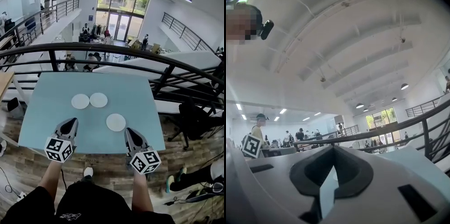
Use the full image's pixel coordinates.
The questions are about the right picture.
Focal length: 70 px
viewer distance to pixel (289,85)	2.17 m
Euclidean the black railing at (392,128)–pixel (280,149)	1.04 m
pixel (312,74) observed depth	2.56 m
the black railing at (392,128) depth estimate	0.72 m
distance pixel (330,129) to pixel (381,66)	6.08 m
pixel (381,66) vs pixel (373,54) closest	pixel (373,54)
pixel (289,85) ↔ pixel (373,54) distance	3.84 m
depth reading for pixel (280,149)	0.19 m
